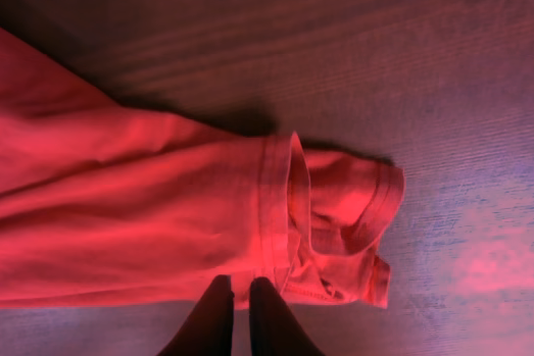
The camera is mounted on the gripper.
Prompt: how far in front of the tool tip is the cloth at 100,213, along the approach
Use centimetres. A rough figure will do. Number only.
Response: 12

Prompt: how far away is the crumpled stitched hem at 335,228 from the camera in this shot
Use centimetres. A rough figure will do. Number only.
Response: 22

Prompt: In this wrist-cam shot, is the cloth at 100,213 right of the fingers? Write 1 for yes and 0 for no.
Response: 0

